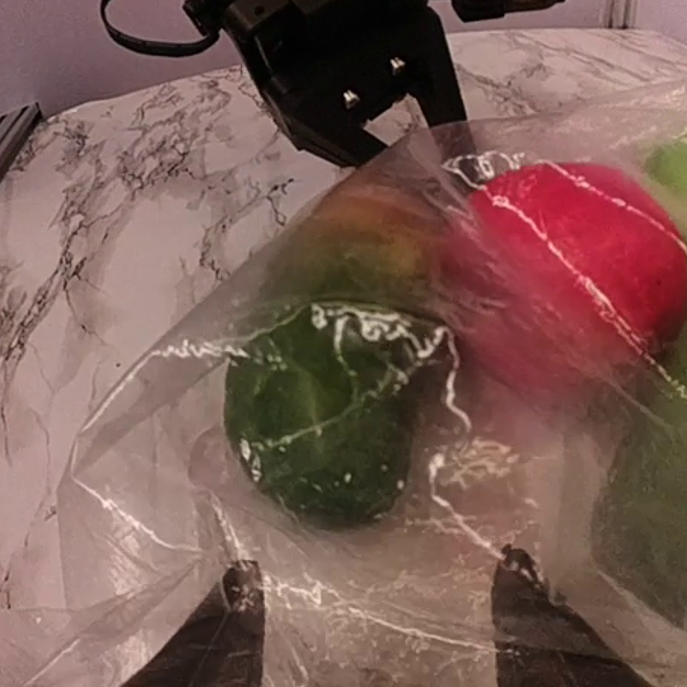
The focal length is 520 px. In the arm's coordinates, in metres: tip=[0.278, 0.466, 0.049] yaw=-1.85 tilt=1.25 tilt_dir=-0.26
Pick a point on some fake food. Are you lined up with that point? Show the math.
Fake food: pixel (584, 271)
Where the gripper would land if lowered vertically: (379, 619)
Error right in the image ~ 0.053 m
Error up in the image ~ 0.062 m
Image right, in the arm's axes = (cos(yaw), sin(yaw)) = (cos(-1.85), sin(-1.85)) = (-0.276, -0.961)
Image up, in the arm's axes = (-sin(yaw), cos(yaw)) = (0.961, -0.276)
Move = error right * image right + error up * image up = 0.053 * (-0.276, -0.961) + 0.062 * (0.961, -0.276) = (0.045, -0.068) m
Target = tip + move = (0.278, 0.466) + (0.045, -0.068) = (0.323, 0.398) m
Length of the move = sqrt(0.045**2 + (-0.068)**2) = 0.082 m
Lined up (within 0.02 m)? 0.082 >= 0.02, so no
